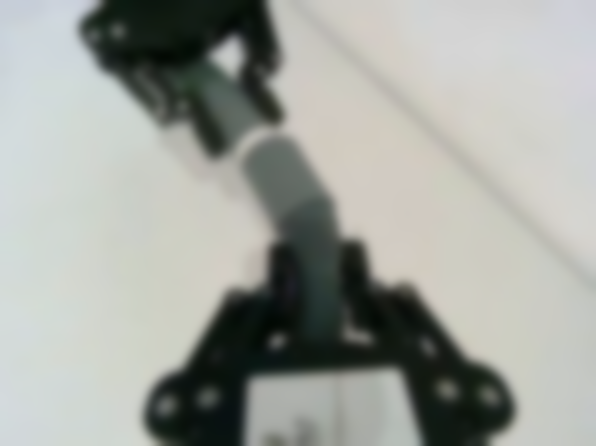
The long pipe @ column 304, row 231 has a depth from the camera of 0.160 meters.
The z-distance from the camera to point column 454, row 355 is 0.125 meters.
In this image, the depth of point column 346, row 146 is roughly 0.349 meters.
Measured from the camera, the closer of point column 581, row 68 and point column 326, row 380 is point column 326, row 380.
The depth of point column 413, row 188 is 0.337 meters.
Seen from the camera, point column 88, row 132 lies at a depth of 0.307 meters.
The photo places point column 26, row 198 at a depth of 0.268 meters.
